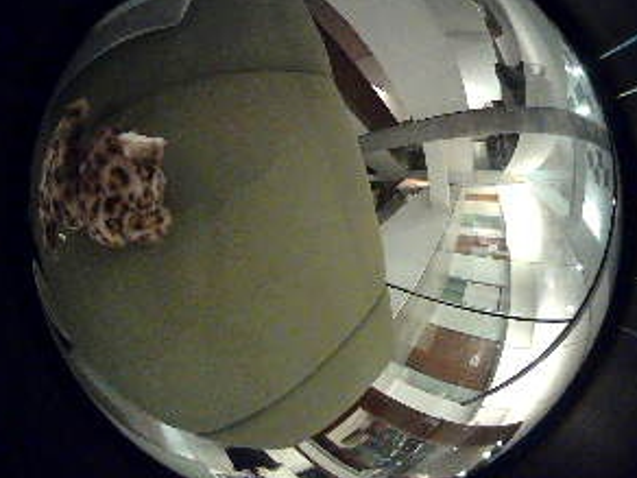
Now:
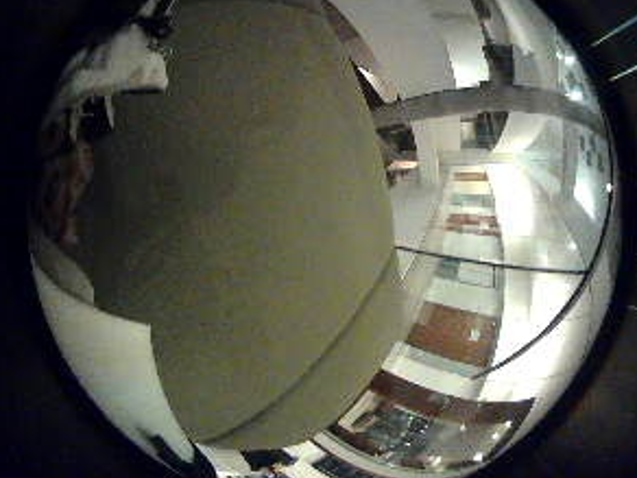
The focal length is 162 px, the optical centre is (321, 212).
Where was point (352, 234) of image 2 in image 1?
[341, 283]
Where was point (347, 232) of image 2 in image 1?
[337, 281]
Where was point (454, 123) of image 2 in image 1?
[466, 143]
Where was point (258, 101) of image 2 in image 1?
[266, 196]
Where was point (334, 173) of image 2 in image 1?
[327, 239]
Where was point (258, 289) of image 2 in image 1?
[265, 324]
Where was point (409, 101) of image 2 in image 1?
[420, 121]
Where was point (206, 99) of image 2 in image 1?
[225, 200]
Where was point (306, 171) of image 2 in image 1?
[303, 243]
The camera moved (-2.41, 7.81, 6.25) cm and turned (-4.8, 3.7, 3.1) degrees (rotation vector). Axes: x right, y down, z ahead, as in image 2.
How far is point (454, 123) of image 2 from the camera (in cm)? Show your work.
Same point in image 1: (466, 143)
Lens distortion: too large to triangulate
Depth by eye ≈ 375.2 cm
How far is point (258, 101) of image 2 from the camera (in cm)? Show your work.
Same point in image 1: (266, 196)
Lens distortion: too large to triangulate
Depth by eye ≈ 13.8 cm
